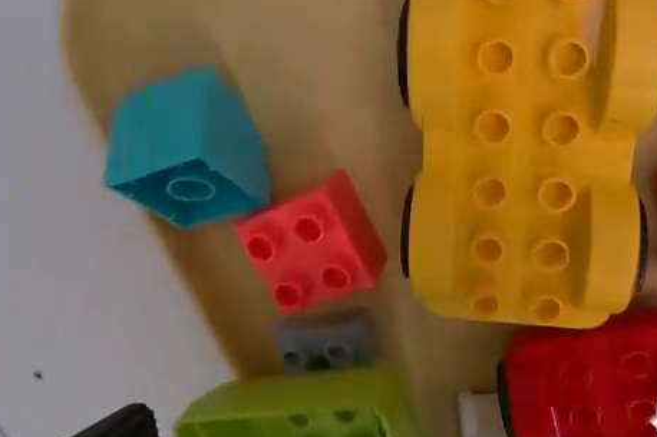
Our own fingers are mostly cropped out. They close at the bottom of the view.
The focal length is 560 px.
Operator: Sideways move to line up with the red car at (x=600, y=431), please.
(1) right: 5 centimeters
(2) left: 5 centimeters
Robot: (1)
Operator: what's the in-plane offset to the yellow car at (x=521, y=138) from the tool tip's line
(1) left: 3 centimeters, then up: 3 centimeters
(2) right: 3 centimeters, then down: 3 centimeters
(3) right: 3 centimeters, then up: 3 centimeters
(4) left: 3 centimeters, then down: 3 centimeters
Robot: (3)
Operator: Find the depth of the yellow car at (x=521, y=138).
(1) 26 centimeters
(2) 13 centimeters
Robot: (2)
